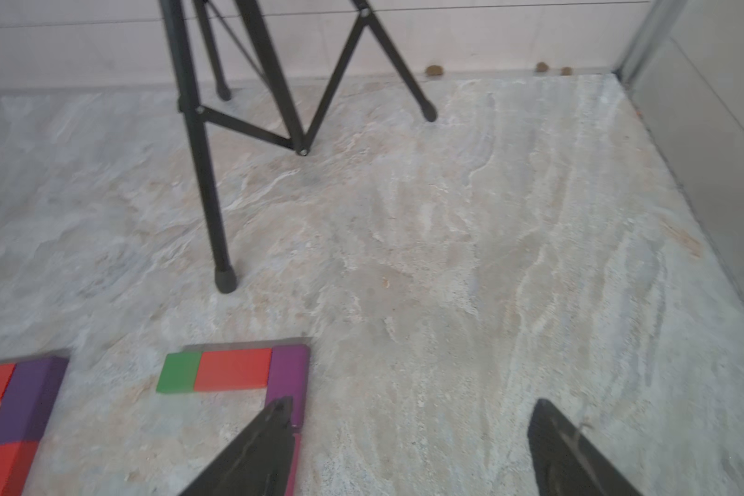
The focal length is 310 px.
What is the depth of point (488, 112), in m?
0.436
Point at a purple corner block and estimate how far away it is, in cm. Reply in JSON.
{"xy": [289, 365], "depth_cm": 26.3}
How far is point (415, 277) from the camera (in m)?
0.315
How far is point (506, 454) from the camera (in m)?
0.241
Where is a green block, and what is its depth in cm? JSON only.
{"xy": [181, 363], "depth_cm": 26.3}
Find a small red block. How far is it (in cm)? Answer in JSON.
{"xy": [227, 369], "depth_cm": 26.0}
